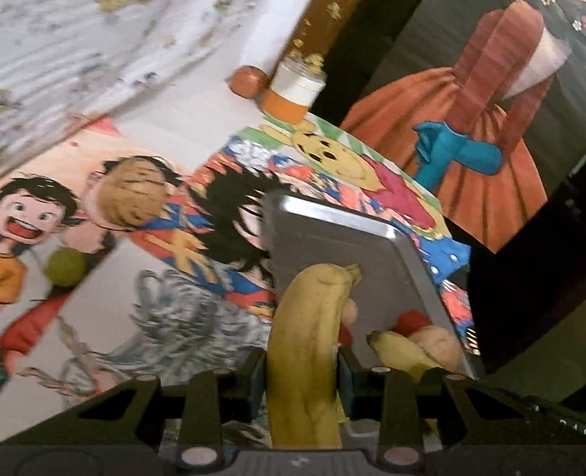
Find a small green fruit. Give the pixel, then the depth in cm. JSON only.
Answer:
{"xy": [64, 266], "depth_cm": 18.2}

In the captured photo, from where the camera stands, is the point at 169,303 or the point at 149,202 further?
the point at 149,202

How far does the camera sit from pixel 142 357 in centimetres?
17.9

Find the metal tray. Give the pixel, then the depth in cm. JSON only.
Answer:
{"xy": [343, 238], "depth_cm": 37.9}

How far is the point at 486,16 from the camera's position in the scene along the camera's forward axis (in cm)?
60.3

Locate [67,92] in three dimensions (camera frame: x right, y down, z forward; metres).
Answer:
(-0.180, -0.122, 0.216)

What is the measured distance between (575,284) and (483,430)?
3.029 ft

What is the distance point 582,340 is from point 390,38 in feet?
2.927

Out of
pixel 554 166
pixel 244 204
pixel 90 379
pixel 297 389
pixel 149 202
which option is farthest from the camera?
pixel 554 166

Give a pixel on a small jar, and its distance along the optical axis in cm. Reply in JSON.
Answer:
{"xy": [297, 90], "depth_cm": 53.1}

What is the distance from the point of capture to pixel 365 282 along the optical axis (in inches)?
13.34

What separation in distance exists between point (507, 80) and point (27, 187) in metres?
0.934

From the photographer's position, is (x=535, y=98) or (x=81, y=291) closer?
(x=81, y=291)

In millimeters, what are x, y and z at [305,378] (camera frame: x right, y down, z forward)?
(5, 54, 126)

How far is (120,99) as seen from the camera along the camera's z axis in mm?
304

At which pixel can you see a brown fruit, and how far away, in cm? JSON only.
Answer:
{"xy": [248, 83], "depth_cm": 56.4}

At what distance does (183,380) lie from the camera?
0.182 metres

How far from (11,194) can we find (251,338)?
22.5 cm

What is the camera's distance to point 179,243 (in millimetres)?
263

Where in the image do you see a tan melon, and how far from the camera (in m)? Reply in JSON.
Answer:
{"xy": [134, 201], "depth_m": 0.229}

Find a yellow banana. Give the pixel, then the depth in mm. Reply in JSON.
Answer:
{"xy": [311, 322], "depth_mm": 146}

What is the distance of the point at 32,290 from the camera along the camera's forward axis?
0.171 metres

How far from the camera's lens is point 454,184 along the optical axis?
33.43 inches
